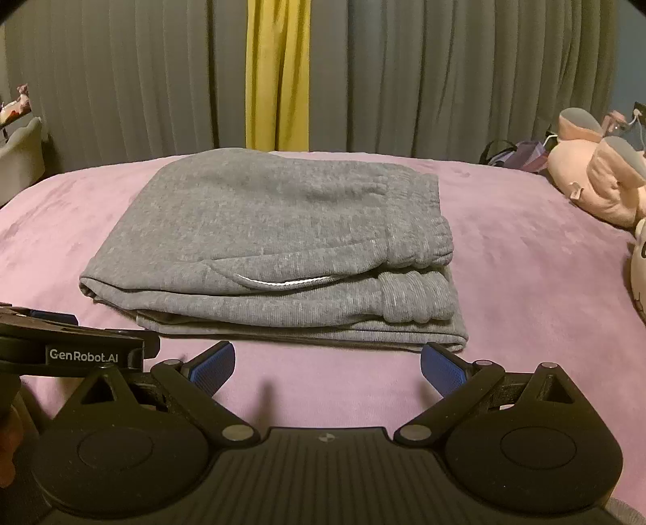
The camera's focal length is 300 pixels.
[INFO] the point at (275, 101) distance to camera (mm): 1059
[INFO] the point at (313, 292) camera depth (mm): 222
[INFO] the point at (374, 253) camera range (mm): 224
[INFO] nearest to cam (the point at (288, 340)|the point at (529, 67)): point at (288, 340)
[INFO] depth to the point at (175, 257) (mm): 241
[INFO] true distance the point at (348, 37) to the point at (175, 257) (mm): 1118
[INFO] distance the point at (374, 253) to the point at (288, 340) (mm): 96
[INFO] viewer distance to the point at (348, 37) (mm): 886
